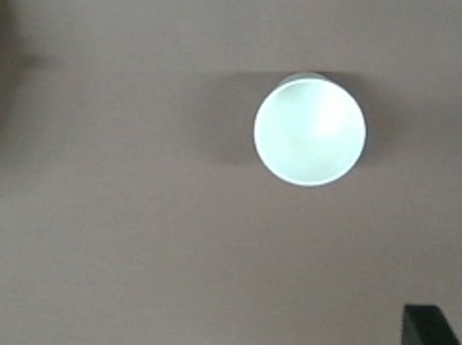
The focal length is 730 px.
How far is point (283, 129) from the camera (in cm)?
51.0
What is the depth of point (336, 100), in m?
0.503
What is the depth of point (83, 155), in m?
0.611
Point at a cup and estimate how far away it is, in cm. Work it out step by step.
Position in the image: (308, 121)
Endpoints: (270, 93), (347, 170)
Span in the image = sqrt((347 - 270)^2 + (170 - 93)^2) = 109 px
Actual span ≈ 7.7 cm
Depth = focal length * actual span / span in the image = 730 * 7.7 / 109 = 51.6 cm
